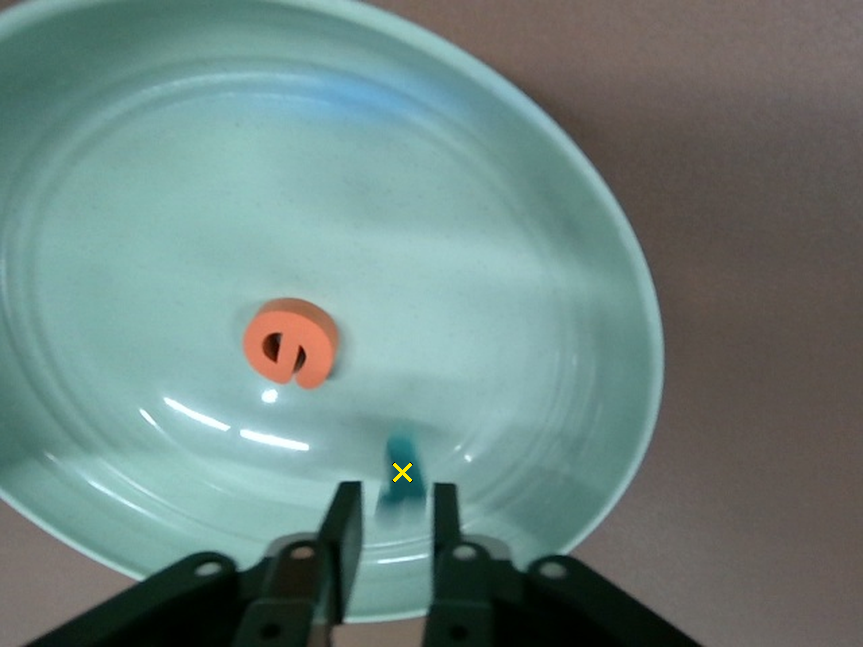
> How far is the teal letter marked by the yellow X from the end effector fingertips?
Approximately 0.6 in.
